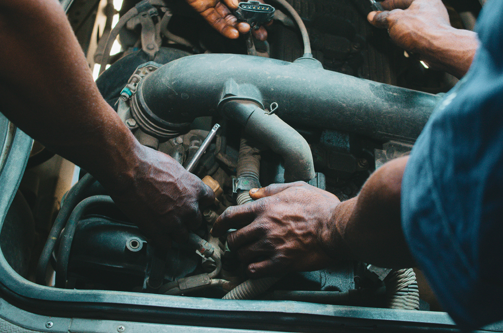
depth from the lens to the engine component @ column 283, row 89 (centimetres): 63.7
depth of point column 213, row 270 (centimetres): 60.7
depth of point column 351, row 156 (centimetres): 70.2
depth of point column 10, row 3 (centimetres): 40.0
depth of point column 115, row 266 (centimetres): 60.4
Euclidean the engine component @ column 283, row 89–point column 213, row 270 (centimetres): 24.3
